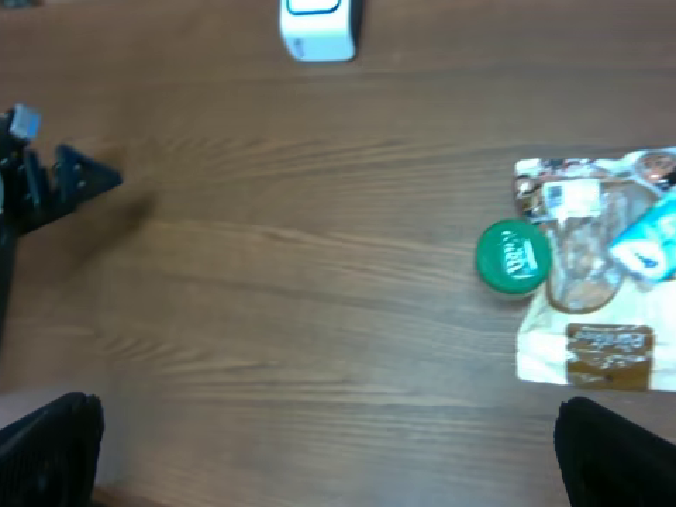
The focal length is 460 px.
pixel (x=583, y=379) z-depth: 43 cm
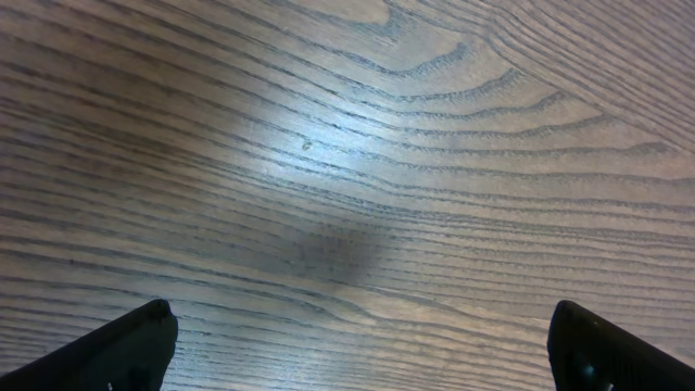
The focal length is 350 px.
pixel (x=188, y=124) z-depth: 13 cm
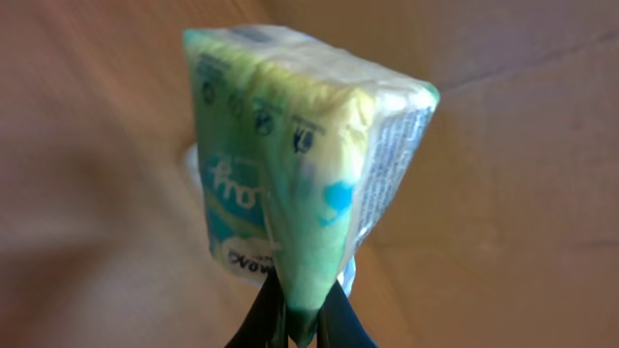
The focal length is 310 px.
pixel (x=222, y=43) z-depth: 7 cm
